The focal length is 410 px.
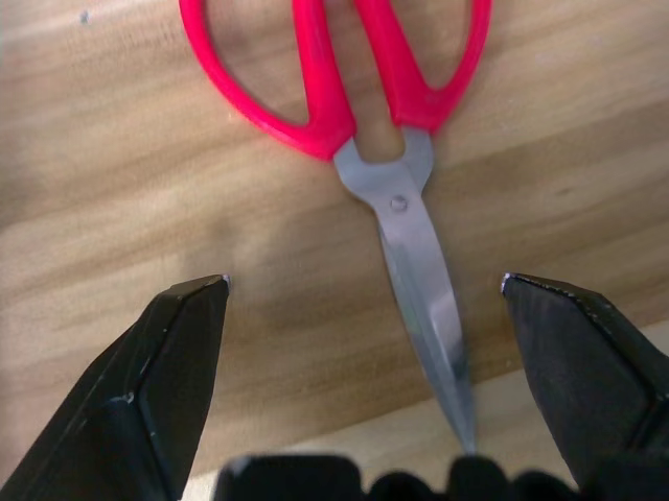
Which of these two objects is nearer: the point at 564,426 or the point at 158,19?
the point at 564,426

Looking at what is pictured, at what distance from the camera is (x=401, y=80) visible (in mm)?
110

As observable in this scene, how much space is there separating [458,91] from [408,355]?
7.3 centimetres

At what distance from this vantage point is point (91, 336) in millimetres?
109

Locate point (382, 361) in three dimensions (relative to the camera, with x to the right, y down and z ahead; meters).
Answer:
(0.012, 0.027, 0.105)

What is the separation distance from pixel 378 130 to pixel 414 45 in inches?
1.14

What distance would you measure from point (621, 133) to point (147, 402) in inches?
5.27

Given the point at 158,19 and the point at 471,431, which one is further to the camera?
the point at 158,19

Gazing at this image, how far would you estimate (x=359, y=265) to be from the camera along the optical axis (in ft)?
0.356

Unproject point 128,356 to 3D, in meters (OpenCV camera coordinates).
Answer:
(-0.034, 0.017, 0.067)

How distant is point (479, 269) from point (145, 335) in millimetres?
80

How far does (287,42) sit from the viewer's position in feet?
0.388

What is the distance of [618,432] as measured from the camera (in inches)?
2.62

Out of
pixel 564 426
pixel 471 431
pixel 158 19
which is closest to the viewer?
pixel 564 426

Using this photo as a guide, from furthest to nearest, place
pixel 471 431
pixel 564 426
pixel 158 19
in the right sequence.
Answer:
pixel 158 19, pixel 471 431, pixel 564 426

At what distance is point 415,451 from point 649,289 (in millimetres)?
75

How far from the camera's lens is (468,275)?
10.7 cm

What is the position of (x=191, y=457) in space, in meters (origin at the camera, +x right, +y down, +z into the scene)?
(-0.027, 0.039, 0.079)

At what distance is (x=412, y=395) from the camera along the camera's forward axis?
0.103 meters

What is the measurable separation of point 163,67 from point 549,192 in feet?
0.377

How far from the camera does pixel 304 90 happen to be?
0.116 meters

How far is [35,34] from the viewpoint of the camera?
12.2cm
